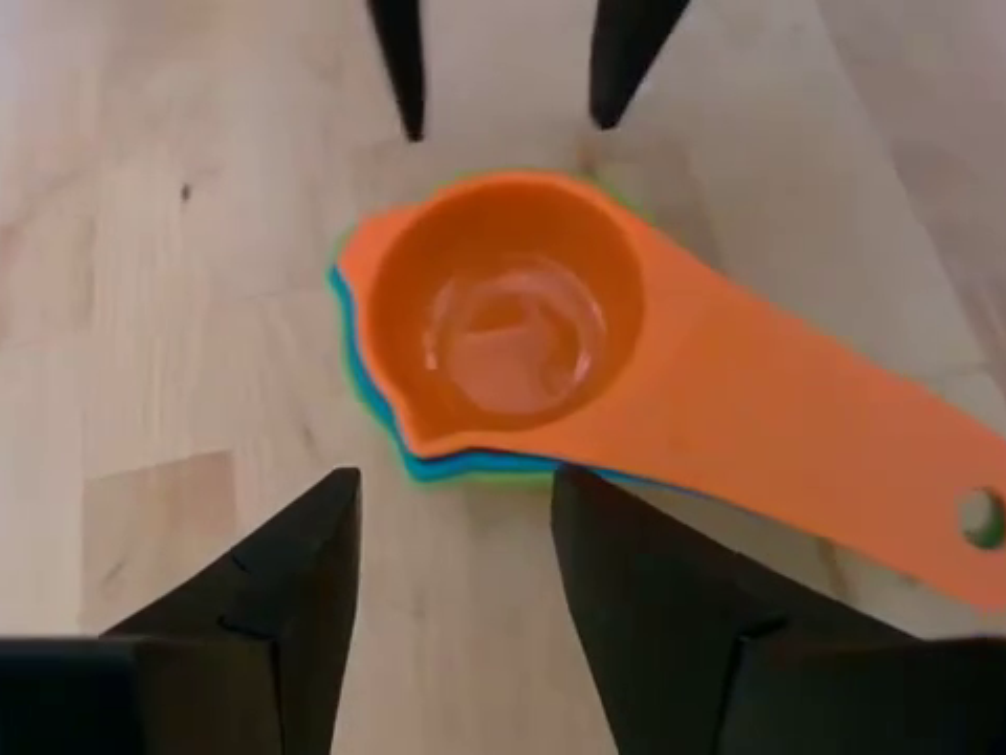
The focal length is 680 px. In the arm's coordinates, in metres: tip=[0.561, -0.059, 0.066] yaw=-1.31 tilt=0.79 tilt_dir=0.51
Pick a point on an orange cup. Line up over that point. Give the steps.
Orange cup: at (564, 344)
Spot straight below the gripper: (510, 558)
Error right in the picture ≈ 0.017 m
Error up in the picture ≈ 0.045 m
Picture right, in the arm's axes = (cos(yaw), sin(yaw)) = (cos(-1.31), sin(-1.31)) = (0.258, -0.966)
Picture up, in the arm's axes = (-sin(yaw), cos(yaw)) = (0.966, 0.258)
Move = error right × picture right + error up × picture up = 0.017 × (0.258, -0.966) + 0.045 × (0.966, 0.258) = (0.048, -0.005) m
Target = tip + move = (0.561, -0.059) + (0.048, -0.005) = (0.609, -0.064) m
Length of the move = √(0.048² + (-0.005)²) = 0.048 m
Lined up before moving (within 0.02 m)? 0.048 ≥ 0.02, so no
